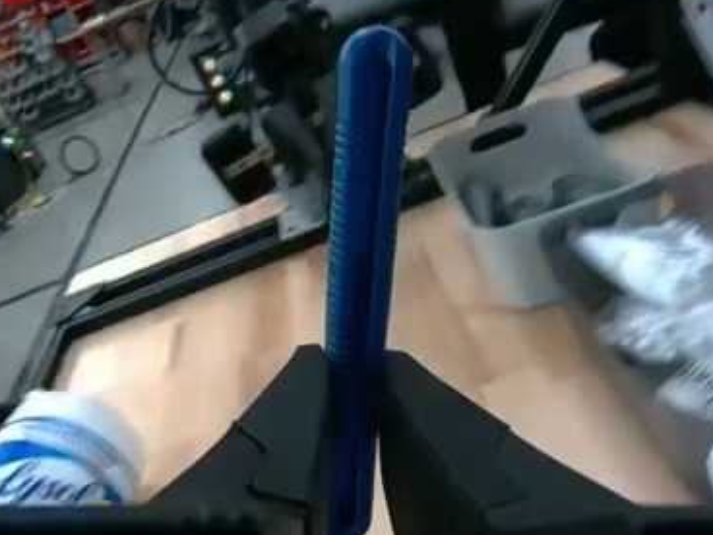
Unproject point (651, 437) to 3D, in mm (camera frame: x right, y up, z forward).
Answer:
(166, -96, 371)

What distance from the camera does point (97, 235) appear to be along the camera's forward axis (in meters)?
3.339

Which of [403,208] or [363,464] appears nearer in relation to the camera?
[363,464]

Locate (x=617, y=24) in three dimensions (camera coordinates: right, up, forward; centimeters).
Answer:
(36.4, 34.3, 91.8)

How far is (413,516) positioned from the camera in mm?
81

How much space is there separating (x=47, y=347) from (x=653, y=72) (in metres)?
0.726

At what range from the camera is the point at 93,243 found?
328.2cm

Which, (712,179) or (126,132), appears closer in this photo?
(712,179)

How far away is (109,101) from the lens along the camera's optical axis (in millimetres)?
5142

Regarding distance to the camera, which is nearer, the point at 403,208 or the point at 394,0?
the point at 403,208

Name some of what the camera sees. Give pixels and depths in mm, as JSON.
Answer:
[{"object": "thin blue razor handle", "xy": [361, 202], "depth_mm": 91}]

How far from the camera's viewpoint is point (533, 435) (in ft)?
1.324

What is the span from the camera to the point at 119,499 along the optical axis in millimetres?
403

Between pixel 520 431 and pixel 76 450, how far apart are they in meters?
0.286

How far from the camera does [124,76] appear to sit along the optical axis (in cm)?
506.2

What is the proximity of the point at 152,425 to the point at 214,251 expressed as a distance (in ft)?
0.847

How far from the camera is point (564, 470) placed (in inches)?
2.68

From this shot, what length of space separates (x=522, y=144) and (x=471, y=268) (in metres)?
0.138
